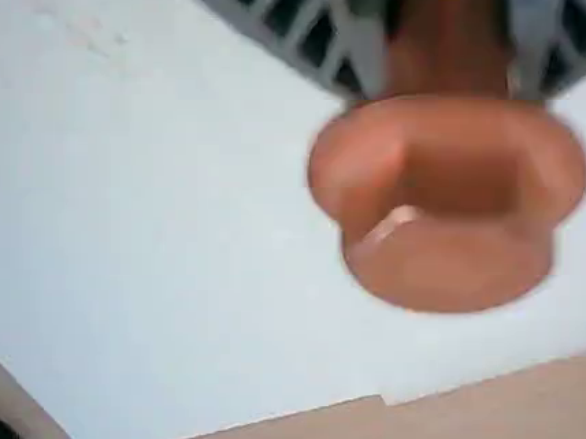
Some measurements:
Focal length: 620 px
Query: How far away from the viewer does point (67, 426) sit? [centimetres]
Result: ~23.2 cm
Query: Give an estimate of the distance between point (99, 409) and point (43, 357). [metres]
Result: ~0.030 m
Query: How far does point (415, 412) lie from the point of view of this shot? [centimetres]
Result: ~28.9 cm
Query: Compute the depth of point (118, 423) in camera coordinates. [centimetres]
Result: ~24.0 cm
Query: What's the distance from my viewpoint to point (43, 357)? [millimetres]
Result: ~242 mm
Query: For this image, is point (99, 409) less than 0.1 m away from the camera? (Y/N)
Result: N
